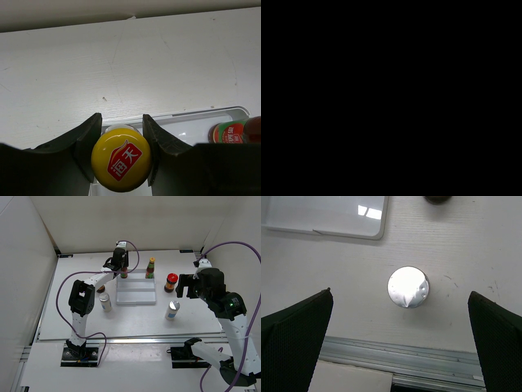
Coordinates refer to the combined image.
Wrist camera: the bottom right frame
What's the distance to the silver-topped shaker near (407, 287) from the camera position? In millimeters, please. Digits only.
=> 307
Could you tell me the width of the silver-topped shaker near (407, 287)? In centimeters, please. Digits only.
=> 5.6
